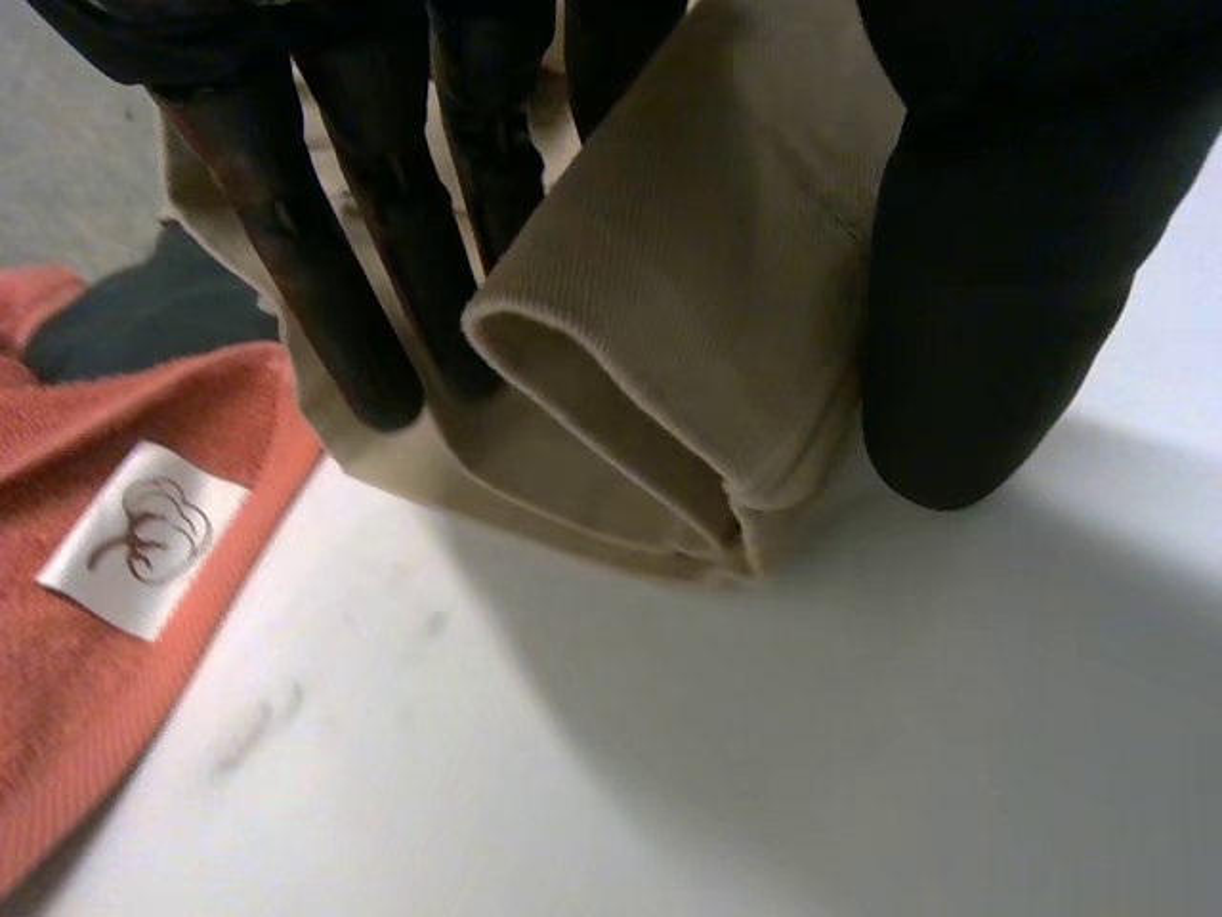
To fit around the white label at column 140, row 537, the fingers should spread 3.3cm.
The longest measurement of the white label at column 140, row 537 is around 4.8cm.
